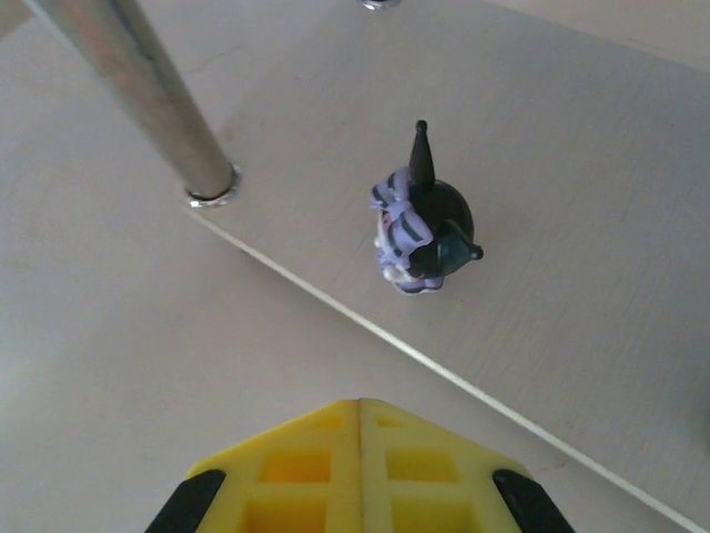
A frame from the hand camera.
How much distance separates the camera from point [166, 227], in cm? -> 29.4
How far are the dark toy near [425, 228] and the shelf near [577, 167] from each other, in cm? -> 11.2
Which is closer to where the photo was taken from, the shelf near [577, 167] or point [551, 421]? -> point [551, 421]
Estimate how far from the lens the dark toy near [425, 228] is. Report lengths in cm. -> 13.6
